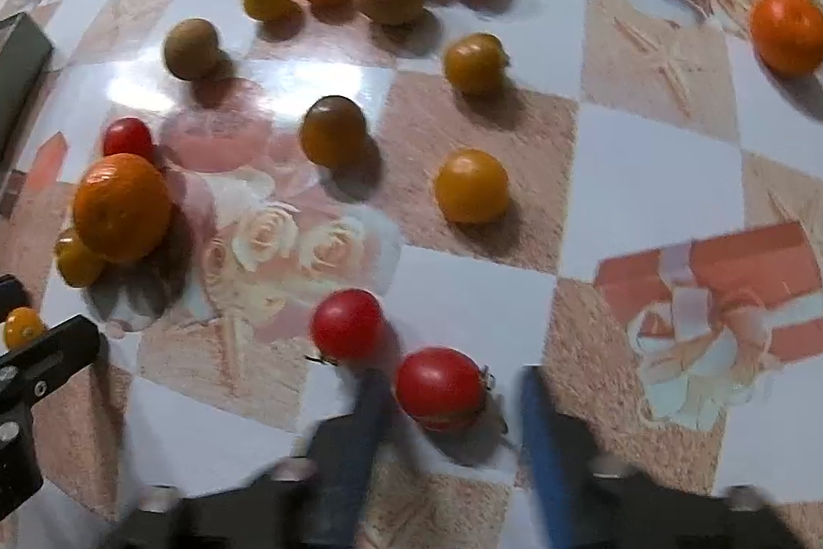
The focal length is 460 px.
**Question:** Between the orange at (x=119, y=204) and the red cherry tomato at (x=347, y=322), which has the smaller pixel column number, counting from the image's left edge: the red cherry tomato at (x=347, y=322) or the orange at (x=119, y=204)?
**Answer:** the orange

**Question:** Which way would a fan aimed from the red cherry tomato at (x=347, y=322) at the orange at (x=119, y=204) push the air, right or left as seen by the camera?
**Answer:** left

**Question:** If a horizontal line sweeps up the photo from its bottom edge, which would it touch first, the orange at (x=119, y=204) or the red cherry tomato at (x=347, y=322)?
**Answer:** the red cherry tomato

